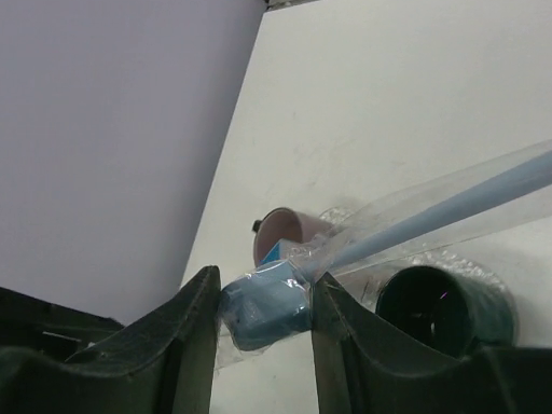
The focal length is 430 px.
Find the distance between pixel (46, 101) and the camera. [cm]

About 69.9cm

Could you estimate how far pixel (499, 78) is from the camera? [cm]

About 42.6cm

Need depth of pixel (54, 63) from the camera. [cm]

About 69.3cm

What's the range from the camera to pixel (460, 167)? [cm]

About 43.7cm

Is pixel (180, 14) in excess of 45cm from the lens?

Yes

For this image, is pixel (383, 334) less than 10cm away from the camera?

Yes

